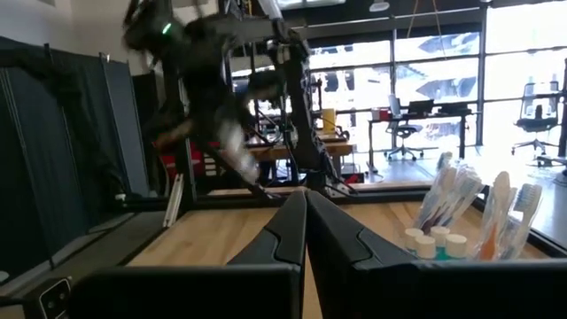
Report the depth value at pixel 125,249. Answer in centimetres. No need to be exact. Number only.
62
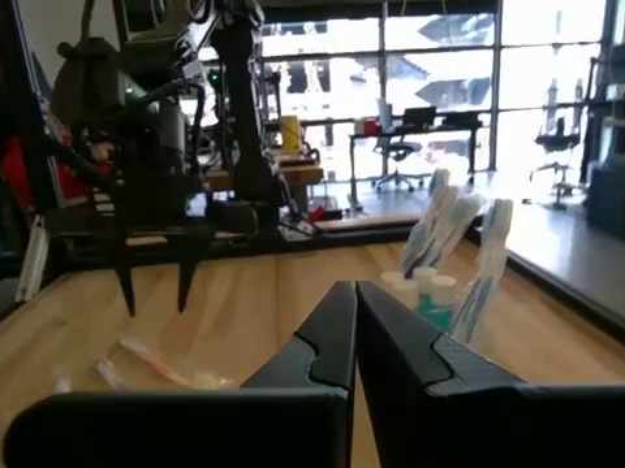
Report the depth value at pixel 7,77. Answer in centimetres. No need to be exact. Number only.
65
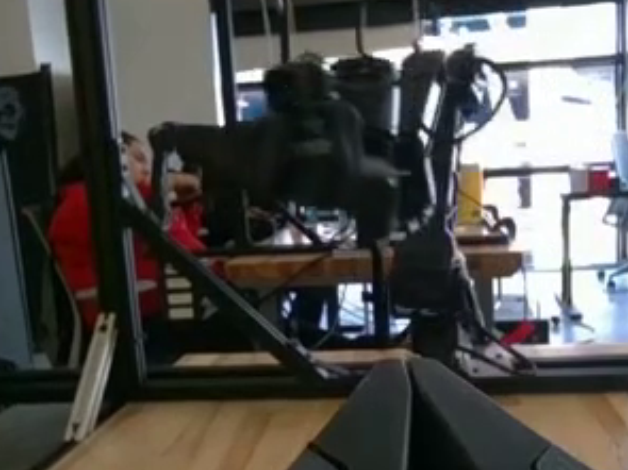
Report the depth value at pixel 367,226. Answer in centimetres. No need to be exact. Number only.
60
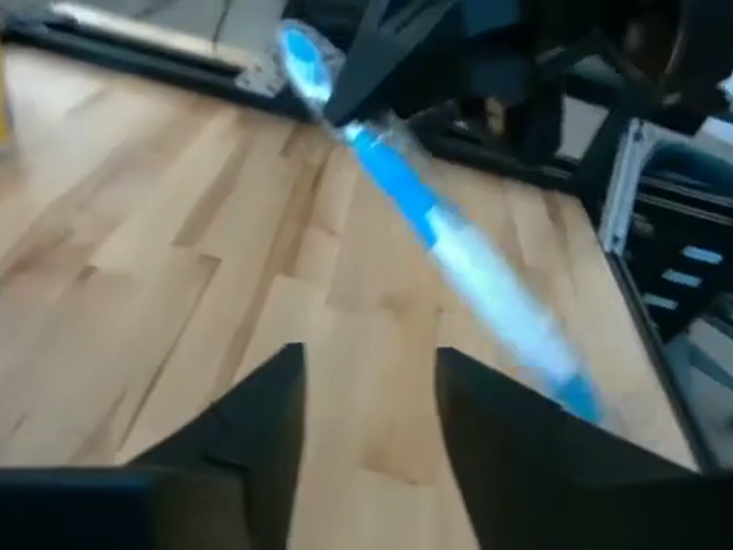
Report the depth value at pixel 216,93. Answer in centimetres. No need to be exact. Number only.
58
